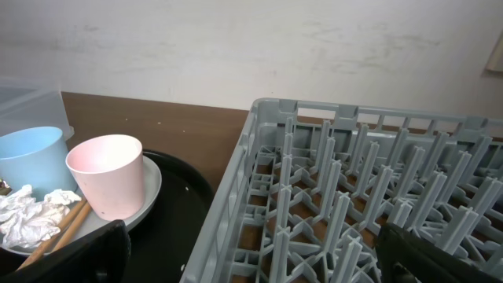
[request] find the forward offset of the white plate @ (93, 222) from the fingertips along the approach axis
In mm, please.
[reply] around 161 millimetres
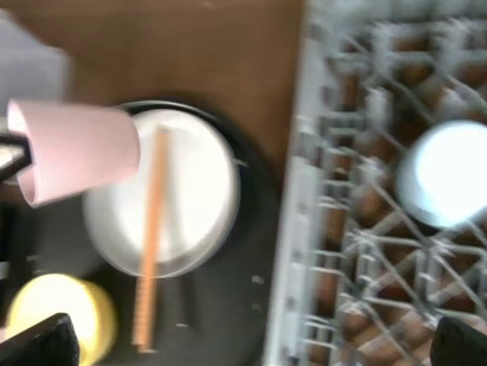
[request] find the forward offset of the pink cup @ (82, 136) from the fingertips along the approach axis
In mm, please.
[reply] around 258 millimetres
